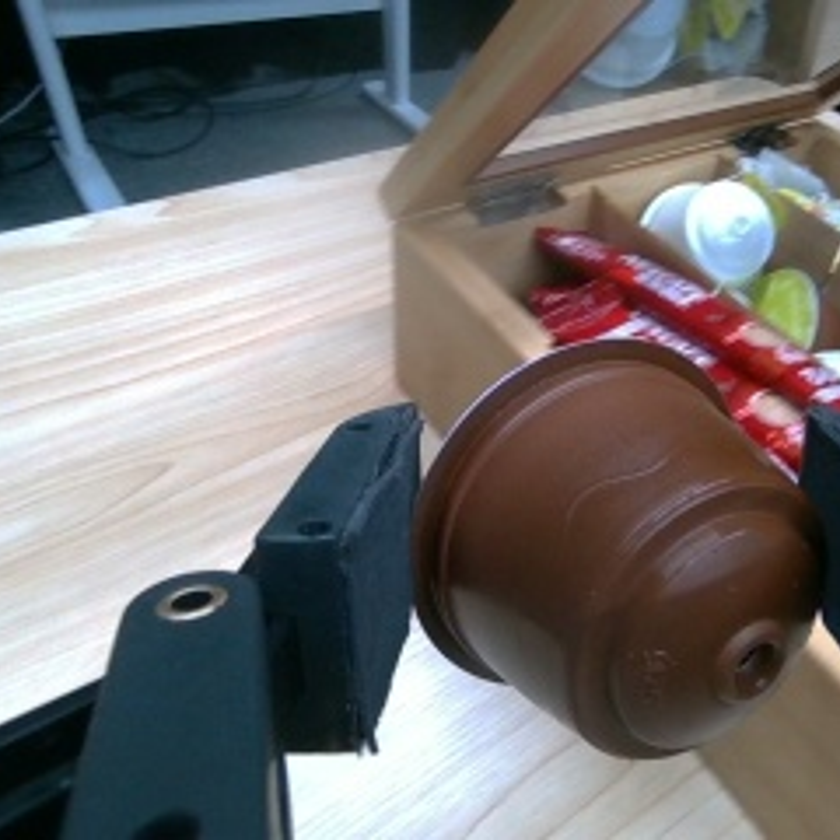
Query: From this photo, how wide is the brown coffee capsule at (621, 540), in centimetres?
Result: Around 4.1 cm
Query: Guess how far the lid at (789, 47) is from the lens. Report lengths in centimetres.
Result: Around 29.2 cm
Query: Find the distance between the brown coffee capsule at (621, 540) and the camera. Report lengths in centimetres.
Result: Around 6.9 cm
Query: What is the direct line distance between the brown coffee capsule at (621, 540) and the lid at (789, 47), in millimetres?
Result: Around 286 mm
